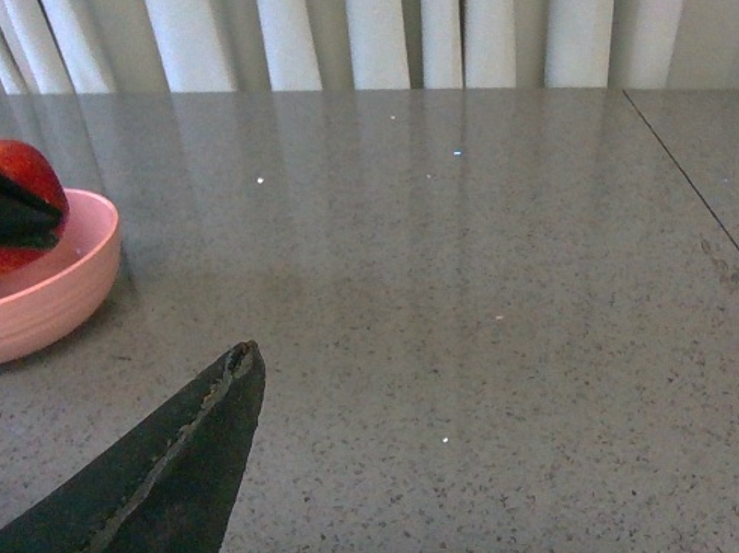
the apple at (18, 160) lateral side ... left
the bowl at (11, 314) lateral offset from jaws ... left: 20.5 cm
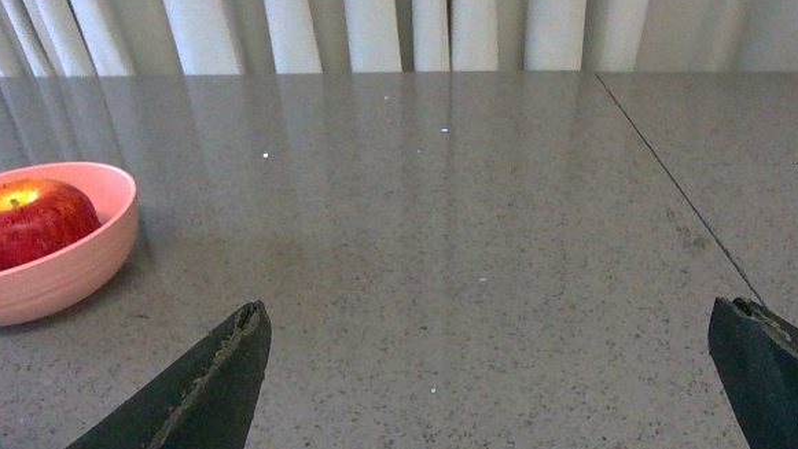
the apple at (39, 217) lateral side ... left
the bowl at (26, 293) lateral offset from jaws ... left: 21.3 cm
